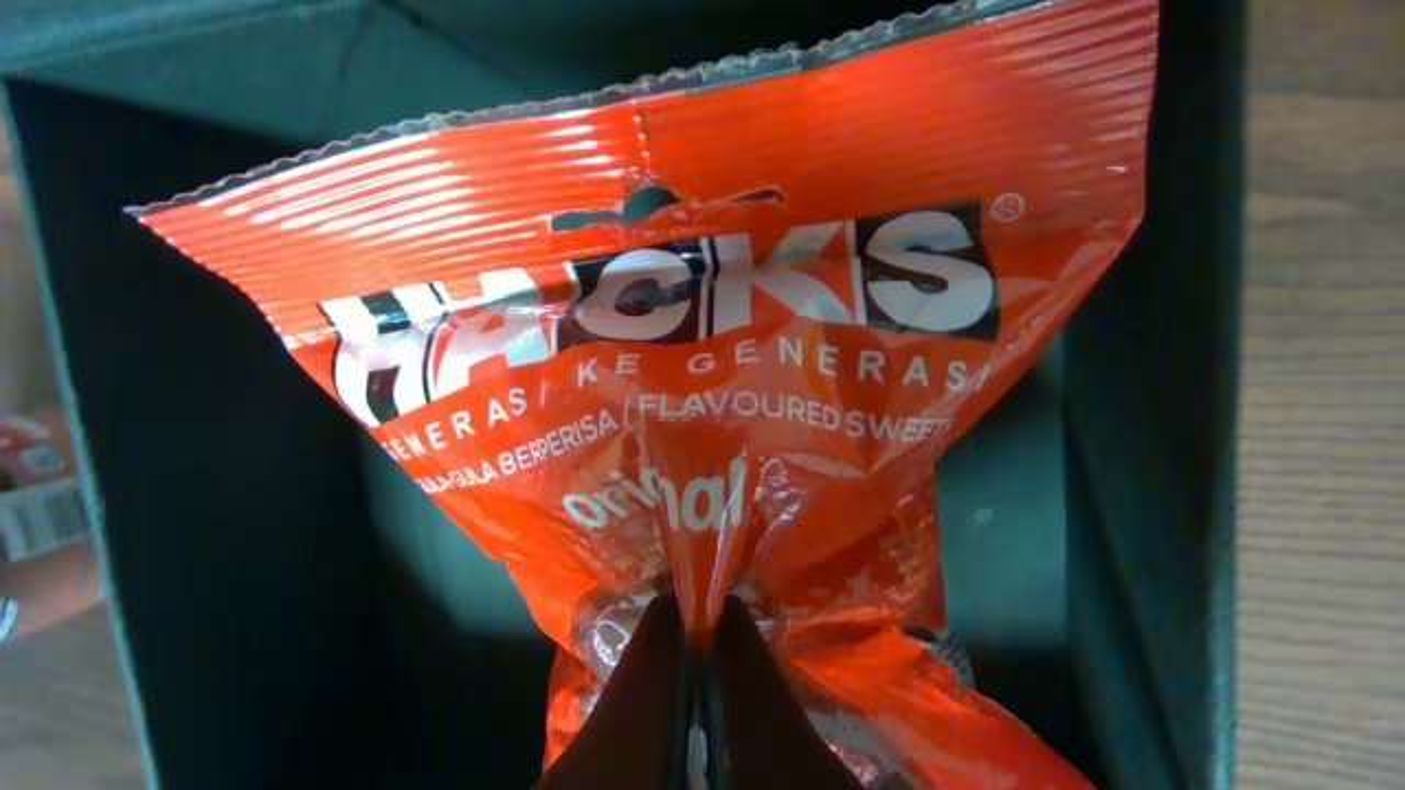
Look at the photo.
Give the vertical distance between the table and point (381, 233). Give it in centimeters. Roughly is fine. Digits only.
11
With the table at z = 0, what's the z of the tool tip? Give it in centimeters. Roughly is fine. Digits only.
10
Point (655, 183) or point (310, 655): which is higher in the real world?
point (655, 183)
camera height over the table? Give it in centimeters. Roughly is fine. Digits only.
18
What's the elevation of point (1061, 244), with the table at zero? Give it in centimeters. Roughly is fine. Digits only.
9
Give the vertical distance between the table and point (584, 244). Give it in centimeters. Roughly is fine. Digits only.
10
